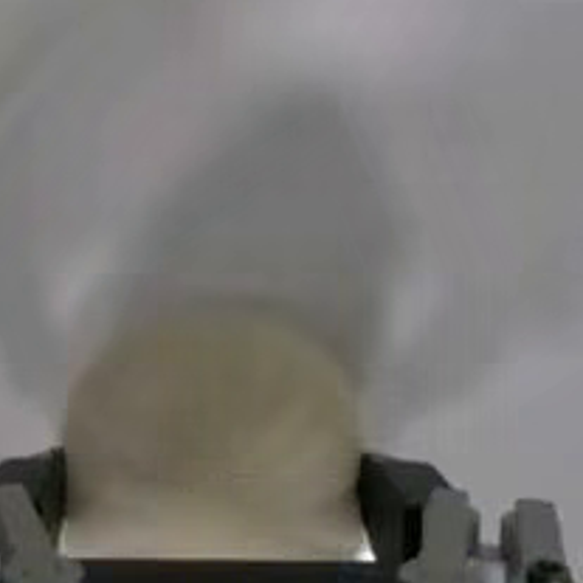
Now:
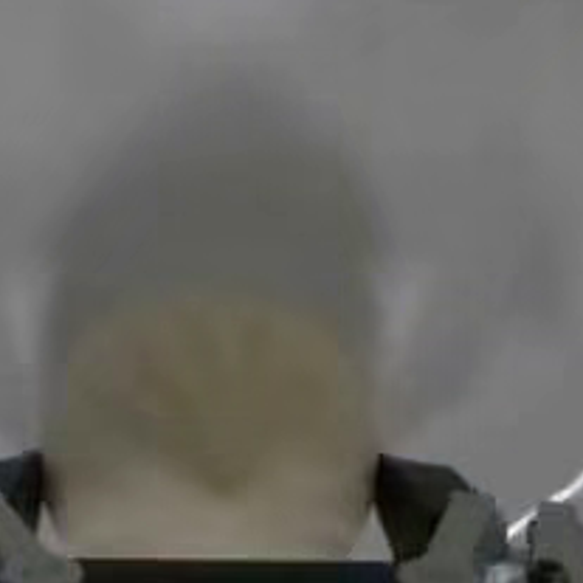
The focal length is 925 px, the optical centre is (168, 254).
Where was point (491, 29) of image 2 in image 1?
out of view
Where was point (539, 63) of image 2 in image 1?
out of view
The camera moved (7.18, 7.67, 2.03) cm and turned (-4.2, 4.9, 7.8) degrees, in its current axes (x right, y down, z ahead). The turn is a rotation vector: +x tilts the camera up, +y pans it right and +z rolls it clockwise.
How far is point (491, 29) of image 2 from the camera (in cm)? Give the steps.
Same point in image 1: out of view, so can't triangulate
Depth by eye ≈ 23.9 cm
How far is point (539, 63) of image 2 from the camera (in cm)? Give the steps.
Same point in image 1: out of view, so can't triangulate
Depth by eye ≈ 24.0 cm
